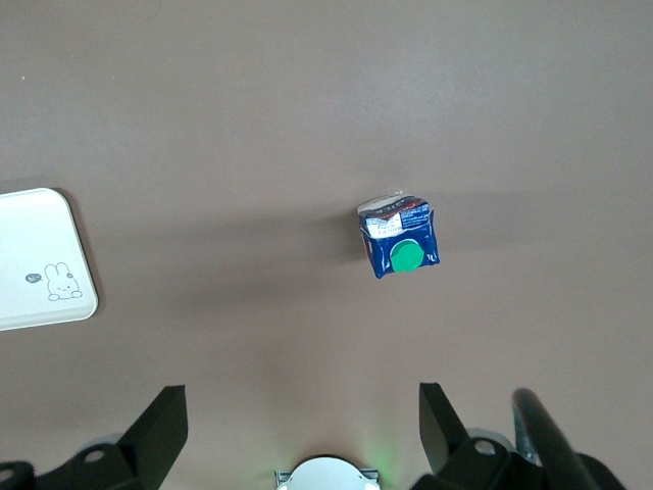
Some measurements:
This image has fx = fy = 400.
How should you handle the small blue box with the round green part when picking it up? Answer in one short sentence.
Grip it gently by opposite sides so you don't crush it.

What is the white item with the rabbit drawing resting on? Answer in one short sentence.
It is resting on the plain greyish surface.

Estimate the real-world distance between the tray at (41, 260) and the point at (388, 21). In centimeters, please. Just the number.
64.7

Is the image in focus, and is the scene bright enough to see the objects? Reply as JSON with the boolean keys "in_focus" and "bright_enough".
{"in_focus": true, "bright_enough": true}

